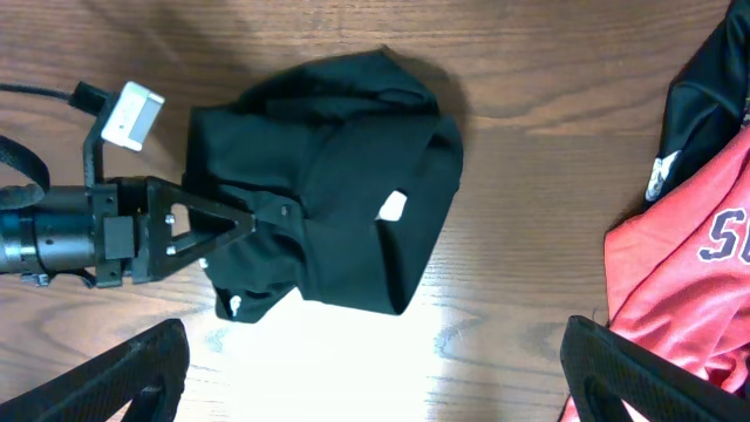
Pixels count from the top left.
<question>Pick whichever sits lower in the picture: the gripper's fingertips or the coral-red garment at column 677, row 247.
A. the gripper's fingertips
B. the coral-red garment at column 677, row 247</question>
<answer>A.</answer>
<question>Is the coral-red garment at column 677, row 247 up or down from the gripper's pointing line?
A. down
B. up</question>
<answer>A.</answer>
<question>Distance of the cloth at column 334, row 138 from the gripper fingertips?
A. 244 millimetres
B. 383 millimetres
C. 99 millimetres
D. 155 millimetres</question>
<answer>A.</answer>
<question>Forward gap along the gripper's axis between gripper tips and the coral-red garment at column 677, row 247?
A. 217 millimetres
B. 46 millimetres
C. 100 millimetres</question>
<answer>A.</answer>
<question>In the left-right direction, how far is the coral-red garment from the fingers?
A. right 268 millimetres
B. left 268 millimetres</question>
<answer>A.</answer>
